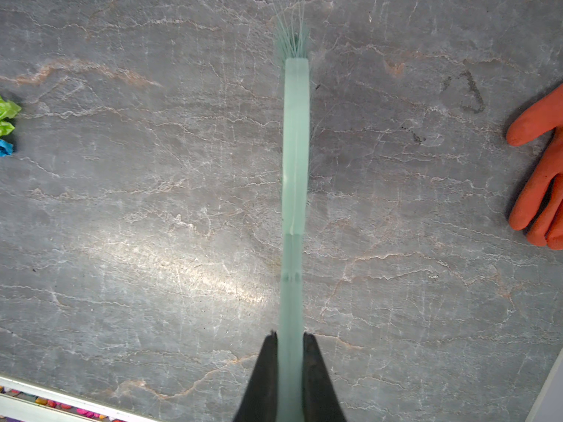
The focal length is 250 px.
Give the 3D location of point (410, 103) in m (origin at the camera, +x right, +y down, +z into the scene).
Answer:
(0.126, -0.099, 0.241)

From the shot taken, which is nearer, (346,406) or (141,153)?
(141,153)

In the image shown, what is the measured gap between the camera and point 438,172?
0.251 m

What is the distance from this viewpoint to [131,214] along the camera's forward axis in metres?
0.242

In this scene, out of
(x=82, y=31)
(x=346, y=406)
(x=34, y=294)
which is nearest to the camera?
(x=82, y=31)

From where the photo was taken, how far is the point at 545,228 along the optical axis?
0.819 feet

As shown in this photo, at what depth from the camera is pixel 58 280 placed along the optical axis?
0.247 meters

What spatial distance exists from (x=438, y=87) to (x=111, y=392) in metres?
0.435

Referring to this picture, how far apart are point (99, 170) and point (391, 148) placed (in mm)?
278

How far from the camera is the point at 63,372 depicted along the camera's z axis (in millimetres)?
259

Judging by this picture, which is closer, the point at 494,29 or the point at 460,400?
the point at 494,29

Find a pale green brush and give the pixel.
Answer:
[295,166]

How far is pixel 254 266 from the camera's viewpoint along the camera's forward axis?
254 millimetres

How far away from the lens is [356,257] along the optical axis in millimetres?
258

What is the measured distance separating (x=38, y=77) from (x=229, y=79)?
6.47 inches

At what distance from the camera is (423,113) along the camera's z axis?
9.55 inches

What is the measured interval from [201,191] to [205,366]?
0.561 feet

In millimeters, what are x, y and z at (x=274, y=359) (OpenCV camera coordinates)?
(-2, 44, 80)
